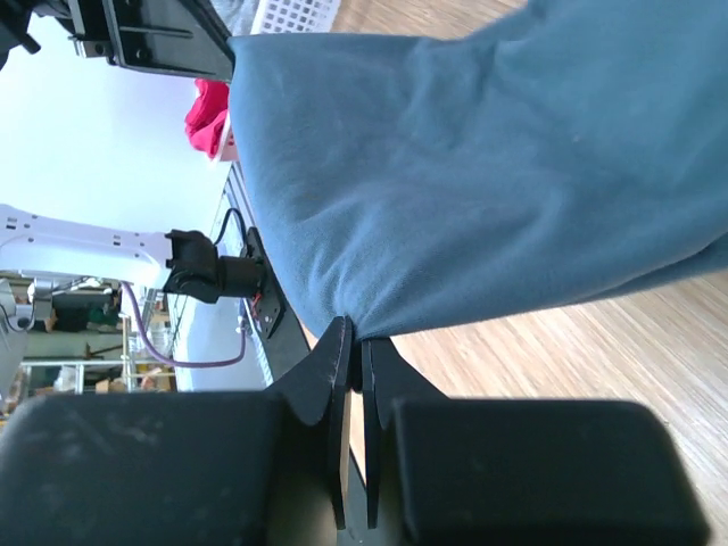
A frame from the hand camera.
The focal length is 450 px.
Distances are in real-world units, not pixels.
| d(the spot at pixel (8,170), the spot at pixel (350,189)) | 81 centimetres |
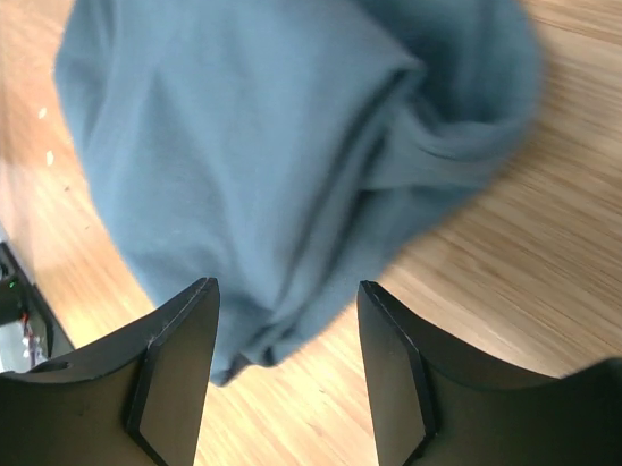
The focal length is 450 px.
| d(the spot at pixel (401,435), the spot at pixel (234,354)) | 11 centimetres |
